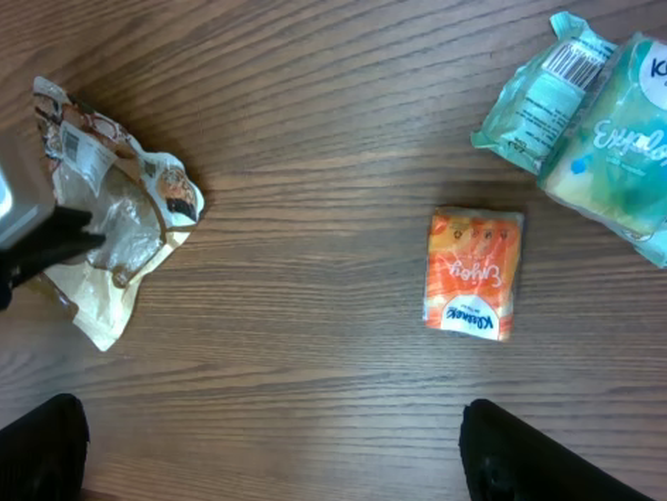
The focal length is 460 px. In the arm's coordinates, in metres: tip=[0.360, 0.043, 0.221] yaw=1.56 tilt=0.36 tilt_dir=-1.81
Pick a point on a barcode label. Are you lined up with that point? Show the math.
Barcode label: at (573, 64)
Spot straight below the gripper: (409, 194)
Offset right in the image ≈ 0.074 m
Offset up in the image ≈ 0.077 m
Image right, in the arm's axes = (cos(yaw), sin(yaw)) = (cos(1.56), sin(1.56)) = (0.011, 1.000)
Image up, in the arm's axes = (-sin(yaw), cos(yaw)) = (-1.000, 0.011)
Move = offset right × image right + offset up × image up = 0.074 × (0.011, 1.000) + 0.077 × (-1.000, 0.011) = (-0.076, 0.075) m
New position = tip + move = (0.360, 0.043) + (-0.076, 0.075) = (0.284, 0.118) m
Length of the move = √((-0.076)² + 0.075²) = 0.107 m
Lined up (within 0.02 m)? 0.107 ≥ 0.02, so no
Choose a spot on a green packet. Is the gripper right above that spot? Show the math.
Green packet: at (540, 96)
Spot straight below the gripper: (409, 194)
Offset right in the image ≈ 0.062 m
Offset up in the image ≈ 0.061 m
Image right, in the arm's axes = (cos(yaw), sin(yaw)) = (cos(1.56), sin(1.56)) = (0.011, 1.000)
Image up, in the arm's axes = (-sin(yaw), cos(yaw)) = (-1.000, 0.011)
Move = offset right × image right + offset up × image up = 0.062 × (0.011, 1.000) + 0.061 × (-1.000, 0.011) = (-0.060, 0.063) m
New position = tip + move = (0.360, 0.043) + (-0.060, 0.063) = (0.300, 0.106) m
Length of the move = √((-0.060)² + 0.063²) = 0.087 m
Lined up (within 0.02 m)? 0.087 ≥ 0.02, so no
